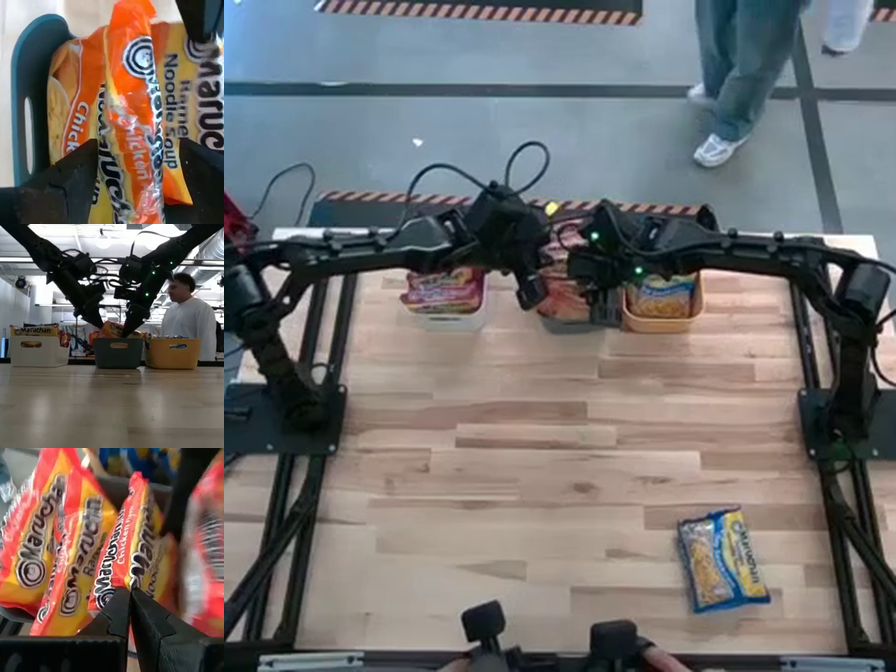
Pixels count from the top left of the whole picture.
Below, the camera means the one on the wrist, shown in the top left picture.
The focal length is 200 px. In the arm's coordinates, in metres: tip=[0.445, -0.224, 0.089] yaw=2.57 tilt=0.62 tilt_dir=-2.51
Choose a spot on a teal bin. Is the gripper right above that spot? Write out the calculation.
Teal bin: at (22, 112)
Spot straight below the gripper: (141, 146)
Gap right in the image ≈ -0.065 m
Gap up in the image ≈ 0.019 m
Image right, in the arm's axes = (cos(yaw), sin(yaw)) = (cos(2.57), sin(2.57)) = (-0.841, 0.541)
Image up, in the arm's axes = (-sin(yaw), cos(yaw)) = (-0.541, -0.841)
Move = gap right × image right + gap up × image up = -0.065 × (-0.841, 0.541) + 0.019 × (-0.541, -0.841) = (0.044, -0.051) m
Target = tip + move = (0.445, -0.224) + (0.044, -0.051) = (0.489, -0.275) m
Length of the move = √(0.044² + (-0.051)²) = 0.067 m
Lined up (within 0.02 m)? 0.067 ≥ 0.02, so no
